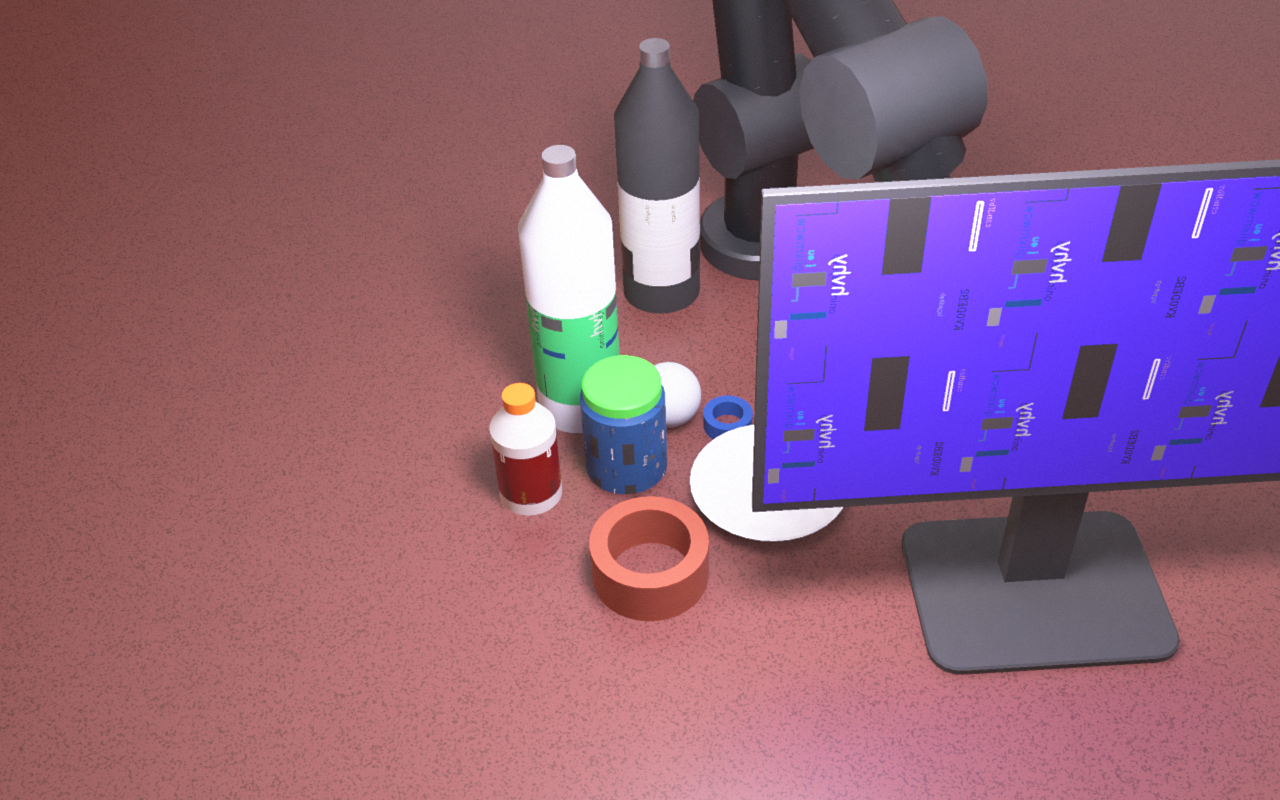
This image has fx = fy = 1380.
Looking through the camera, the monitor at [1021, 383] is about 3.5ft away.
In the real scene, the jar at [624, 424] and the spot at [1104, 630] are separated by 1.5ft, point to point.
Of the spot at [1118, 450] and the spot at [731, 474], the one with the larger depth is the spot at [731, 474].
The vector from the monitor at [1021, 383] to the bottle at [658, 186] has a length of 1.7ft.
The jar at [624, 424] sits 4.2ft from the camera.
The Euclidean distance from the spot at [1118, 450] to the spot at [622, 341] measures 1.9ft.
